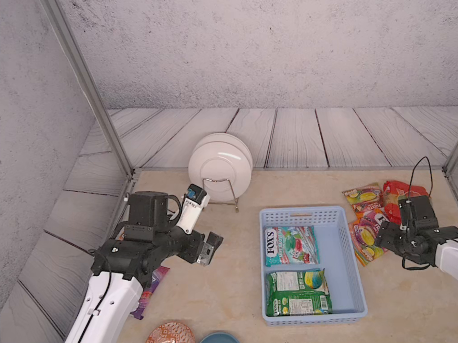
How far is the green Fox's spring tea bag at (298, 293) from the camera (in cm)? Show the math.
Edge pixels: (297, 270), (299, 316)
Real size ≈ 11.7 cm
Size in the image = sqrt((299 - 297)^2 + (316 - 270)^2) = 46 px
Focal length ≈ 340 px
Distance = focal length * real size / size in the image = 340 * 11.7 / 46 = 86.5 cm
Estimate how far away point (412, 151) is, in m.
1.218
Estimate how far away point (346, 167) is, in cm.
126.6
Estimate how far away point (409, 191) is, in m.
1.084
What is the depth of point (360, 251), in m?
1.004
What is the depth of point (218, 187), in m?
1.053
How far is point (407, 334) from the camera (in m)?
0.863
